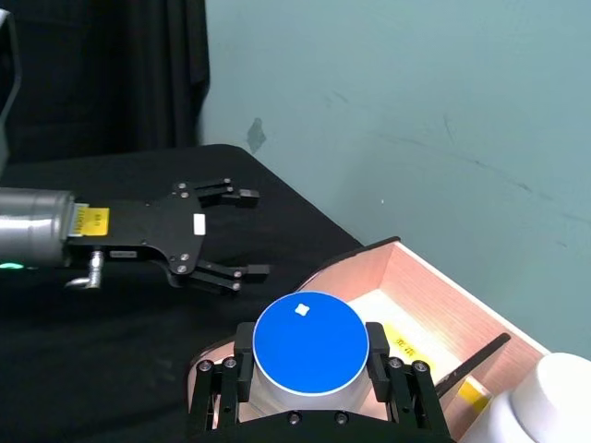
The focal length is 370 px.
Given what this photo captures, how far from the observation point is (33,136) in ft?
2.40

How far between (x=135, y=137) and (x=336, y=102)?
0.57 meters

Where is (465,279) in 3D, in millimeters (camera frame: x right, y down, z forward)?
(201, 67, 420)

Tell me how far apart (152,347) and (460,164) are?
36.8 centimetres

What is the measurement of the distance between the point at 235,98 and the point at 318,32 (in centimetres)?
29.2

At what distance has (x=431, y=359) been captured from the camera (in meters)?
0.28

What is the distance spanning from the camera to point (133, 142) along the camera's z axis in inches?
35.15

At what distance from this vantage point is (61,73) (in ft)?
2.33

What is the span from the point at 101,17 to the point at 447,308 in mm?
825

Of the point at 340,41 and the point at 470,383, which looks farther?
the point at 340,41

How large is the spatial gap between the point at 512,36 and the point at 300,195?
38.8 centimetres

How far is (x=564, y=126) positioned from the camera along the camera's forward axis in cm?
31.0

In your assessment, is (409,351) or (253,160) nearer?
(409,351)

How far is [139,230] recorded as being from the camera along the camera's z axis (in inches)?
10.76

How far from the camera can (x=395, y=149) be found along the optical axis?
0.46 meters

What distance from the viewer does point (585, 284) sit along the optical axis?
32.3 cm

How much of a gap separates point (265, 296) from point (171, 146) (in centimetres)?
60.6

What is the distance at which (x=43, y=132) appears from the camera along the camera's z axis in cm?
74.0

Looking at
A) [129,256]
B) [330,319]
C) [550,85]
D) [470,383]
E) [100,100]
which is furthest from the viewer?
[100,100]

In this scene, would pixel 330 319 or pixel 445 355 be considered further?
pixel 445 355

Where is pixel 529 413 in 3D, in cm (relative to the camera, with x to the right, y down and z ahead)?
(9.7, 7.9, 14.8)

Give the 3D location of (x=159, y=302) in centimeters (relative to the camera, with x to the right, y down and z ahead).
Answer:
(-14.5, 8.7, 39.3)

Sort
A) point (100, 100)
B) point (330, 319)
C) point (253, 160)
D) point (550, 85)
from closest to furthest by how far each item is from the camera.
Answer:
1. point (330, 319)
2. point (550, 85)
3. point (253, 160)
4. point (100, 100)
